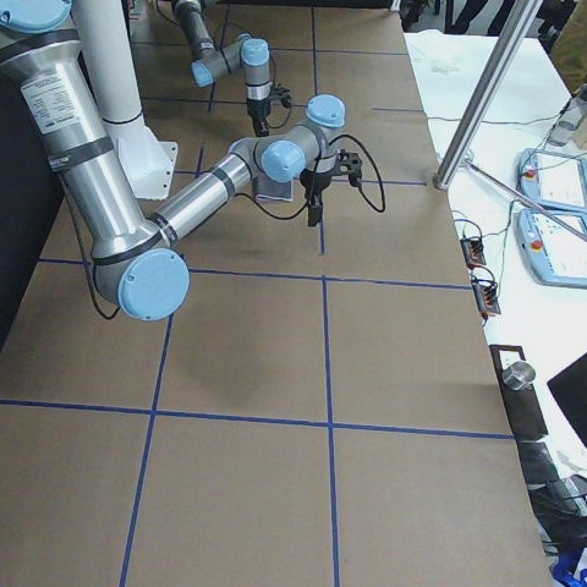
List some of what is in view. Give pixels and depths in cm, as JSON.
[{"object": "aluminium frame post", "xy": [492, 80], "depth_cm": 113.0}, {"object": "silver metal cylinder", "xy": [519, 376], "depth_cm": 108.5}, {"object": "black flat box", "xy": [522, 409], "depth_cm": 106.5}, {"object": "clear water bottle", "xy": [564, 133], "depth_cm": 162.2}]
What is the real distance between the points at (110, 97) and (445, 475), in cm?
121.6
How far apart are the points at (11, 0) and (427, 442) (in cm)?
105.4
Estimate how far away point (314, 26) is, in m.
2.057
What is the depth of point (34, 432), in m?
0.999
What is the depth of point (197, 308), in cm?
118.5
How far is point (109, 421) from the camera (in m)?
1.009
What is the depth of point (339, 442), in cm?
98.3
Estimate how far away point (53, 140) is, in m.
0.617
